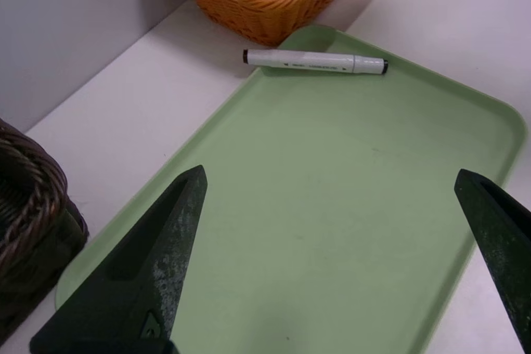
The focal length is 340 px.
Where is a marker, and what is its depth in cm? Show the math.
Location: (315, 61)
Endpoints: (243, 56), (387, 66)
Apparent span = √((387 − 243)² + (66 − 56)²) = 144 px
True span ≈ 15.0 cm
Depth = focal length × true span ÷ apparent span = 340 × 15.0 ÷ 144 = 35.4 cm
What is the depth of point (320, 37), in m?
0.386
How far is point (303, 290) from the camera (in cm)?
26.8
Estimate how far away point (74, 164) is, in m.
0.334
